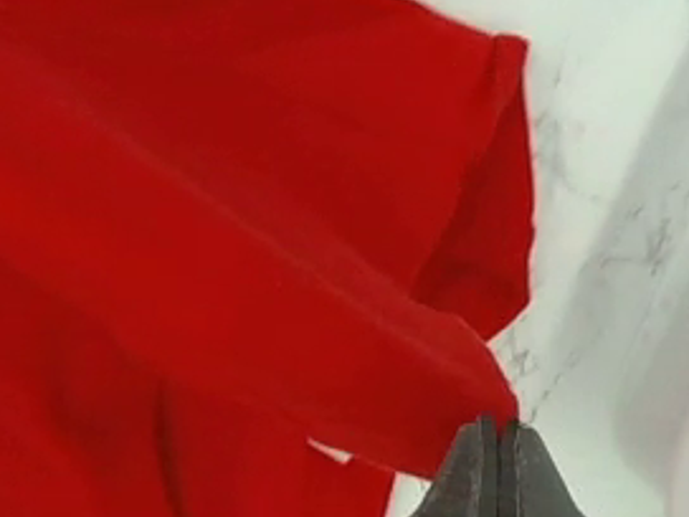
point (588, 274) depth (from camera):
391 mm
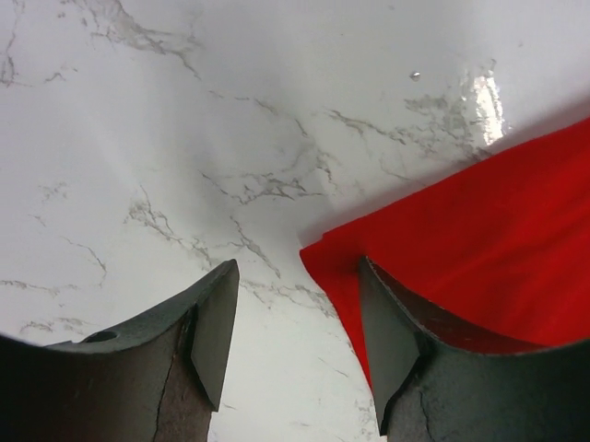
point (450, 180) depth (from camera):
146 mm
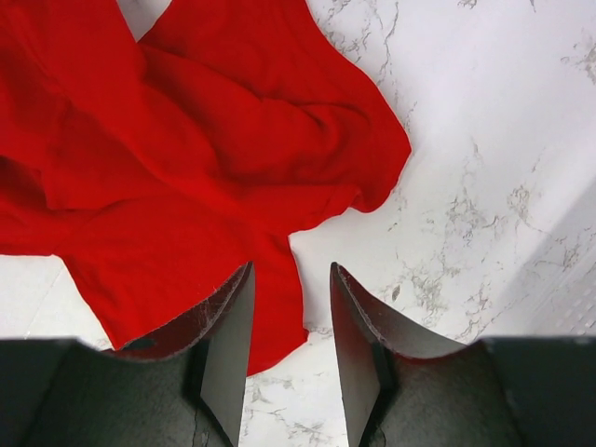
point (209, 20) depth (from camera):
251 mm
